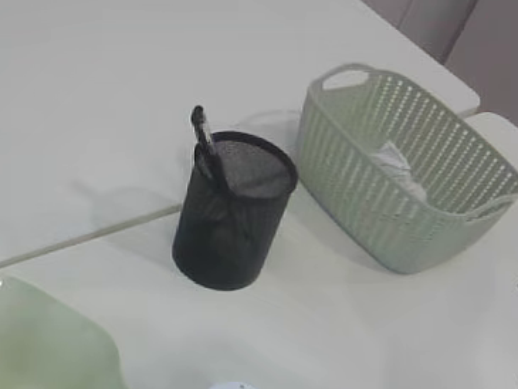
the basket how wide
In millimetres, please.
216
